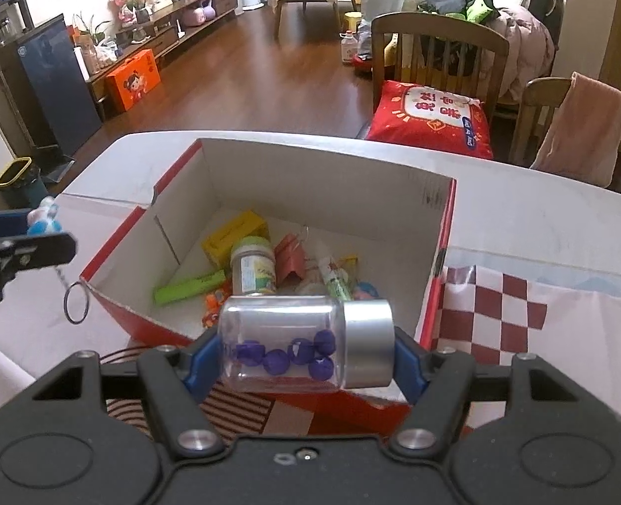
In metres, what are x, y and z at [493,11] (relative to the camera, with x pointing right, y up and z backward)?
(0.843, 1.101, -1.279)

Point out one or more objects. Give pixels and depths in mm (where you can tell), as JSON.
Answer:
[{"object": "key ring", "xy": [77, 305]}, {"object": "red cushion", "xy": [431, 116], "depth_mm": 933}]

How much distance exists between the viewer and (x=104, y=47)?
214.4 cm

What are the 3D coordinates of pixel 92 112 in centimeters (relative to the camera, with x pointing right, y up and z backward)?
(-151.3, 96.7, -211.7)

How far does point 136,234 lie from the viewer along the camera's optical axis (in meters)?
0.328

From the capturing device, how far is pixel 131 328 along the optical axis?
309 millimetres

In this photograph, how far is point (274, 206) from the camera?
16.99 inches

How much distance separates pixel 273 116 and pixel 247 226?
1.865m

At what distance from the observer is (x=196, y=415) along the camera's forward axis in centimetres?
6.3

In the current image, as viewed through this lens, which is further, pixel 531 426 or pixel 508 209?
pixel 508 209

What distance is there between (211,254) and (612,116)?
929mm

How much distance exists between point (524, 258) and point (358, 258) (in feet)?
0.655

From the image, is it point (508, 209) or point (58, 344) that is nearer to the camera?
point (58, 344)

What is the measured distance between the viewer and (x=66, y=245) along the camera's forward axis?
0.180 meters

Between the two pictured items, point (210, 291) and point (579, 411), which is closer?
point (579, 411)

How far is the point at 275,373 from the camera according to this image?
117 millimetres

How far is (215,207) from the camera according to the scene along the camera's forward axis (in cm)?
45.8

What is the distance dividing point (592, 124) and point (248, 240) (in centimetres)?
85.4
